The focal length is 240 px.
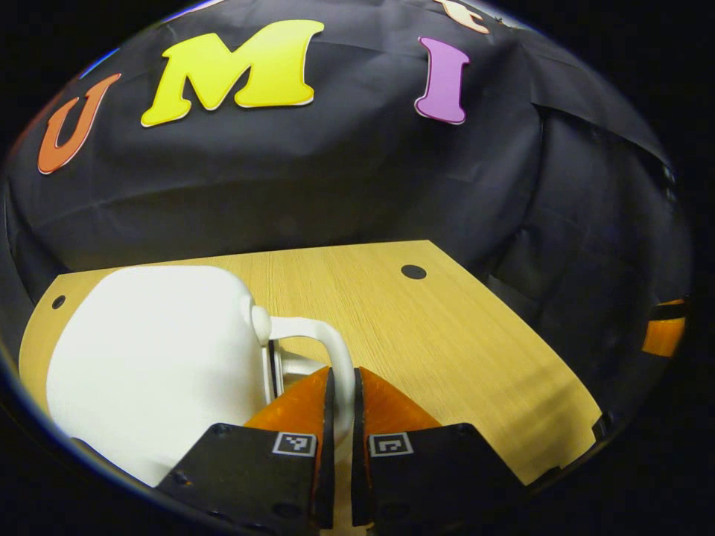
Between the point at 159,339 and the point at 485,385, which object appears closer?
the point at 159,339

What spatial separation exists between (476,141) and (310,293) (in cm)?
58.7

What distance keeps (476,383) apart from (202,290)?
0.362 m

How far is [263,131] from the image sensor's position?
13.73 inches

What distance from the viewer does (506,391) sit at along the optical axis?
0.262 metres

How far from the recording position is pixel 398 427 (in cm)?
7.4

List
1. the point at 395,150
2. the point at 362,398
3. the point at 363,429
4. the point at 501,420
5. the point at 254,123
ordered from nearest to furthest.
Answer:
the point at 363,429, the point at 362,398, the point at 501,420, the point at 254,123, the point at 395,150

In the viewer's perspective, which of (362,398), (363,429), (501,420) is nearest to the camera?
(363,429)

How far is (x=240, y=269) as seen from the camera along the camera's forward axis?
458 millimetres

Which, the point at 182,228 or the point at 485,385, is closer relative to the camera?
the point at 485,385

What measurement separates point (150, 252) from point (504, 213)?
1014 mm

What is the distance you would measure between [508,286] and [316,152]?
0.841 m

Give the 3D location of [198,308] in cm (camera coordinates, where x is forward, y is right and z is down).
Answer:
(13.8, -11.1, 3.2)

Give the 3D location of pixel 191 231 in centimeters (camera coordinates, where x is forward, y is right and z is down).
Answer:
(41.8, -35.5, -9.3)

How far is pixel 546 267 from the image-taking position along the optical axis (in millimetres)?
646

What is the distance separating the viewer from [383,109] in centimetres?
38.9

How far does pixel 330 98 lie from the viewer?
345mm

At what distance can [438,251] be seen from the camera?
2.048ft

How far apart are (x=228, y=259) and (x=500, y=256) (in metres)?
0.882

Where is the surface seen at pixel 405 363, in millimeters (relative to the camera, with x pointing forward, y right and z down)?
(309, 69, 154)

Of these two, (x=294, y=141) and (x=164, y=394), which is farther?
(x=294, y=141)

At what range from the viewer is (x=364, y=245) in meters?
0.607

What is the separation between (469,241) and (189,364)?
2.496 ft
